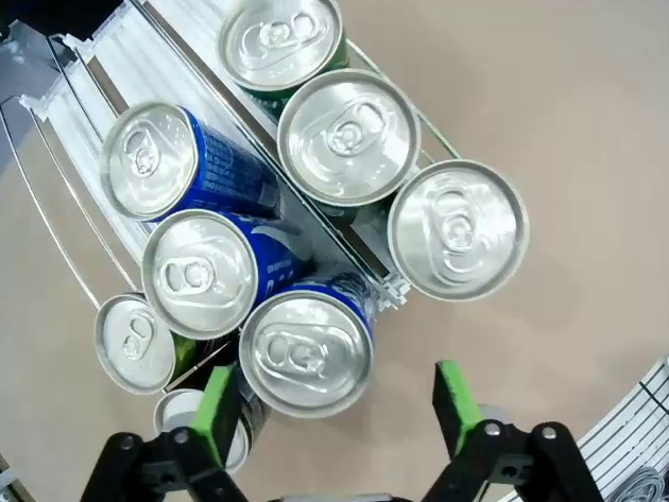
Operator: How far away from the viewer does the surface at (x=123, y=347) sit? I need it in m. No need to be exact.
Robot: 0.17
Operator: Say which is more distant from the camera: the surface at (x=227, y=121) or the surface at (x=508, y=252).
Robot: surface at (x=227, y=121)
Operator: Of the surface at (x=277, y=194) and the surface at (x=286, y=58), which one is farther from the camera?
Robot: surface at (x=277, y=194)
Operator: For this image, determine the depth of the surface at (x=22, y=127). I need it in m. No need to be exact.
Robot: 0.31
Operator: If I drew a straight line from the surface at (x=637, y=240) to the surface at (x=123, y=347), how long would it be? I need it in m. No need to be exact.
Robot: 0.38
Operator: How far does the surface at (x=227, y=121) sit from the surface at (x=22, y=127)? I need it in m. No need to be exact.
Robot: 0.27
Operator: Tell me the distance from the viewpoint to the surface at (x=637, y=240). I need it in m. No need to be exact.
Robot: 0.26
